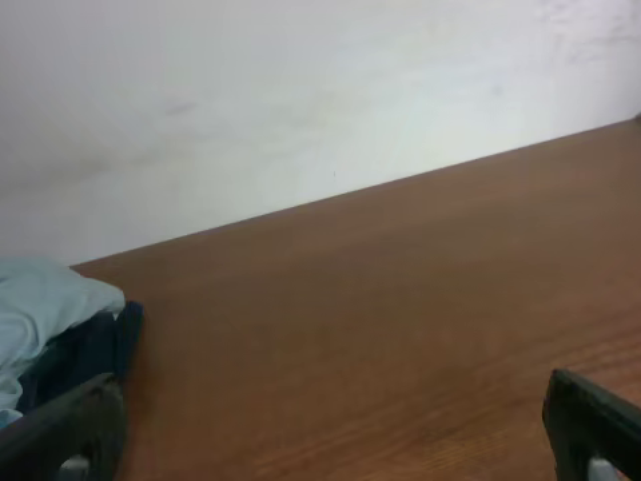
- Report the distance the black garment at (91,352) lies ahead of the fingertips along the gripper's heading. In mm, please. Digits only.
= 200
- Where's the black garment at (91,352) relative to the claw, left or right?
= left
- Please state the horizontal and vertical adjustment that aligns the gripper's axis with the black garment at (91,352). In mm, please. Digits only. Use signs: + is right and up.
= (-197, -160)
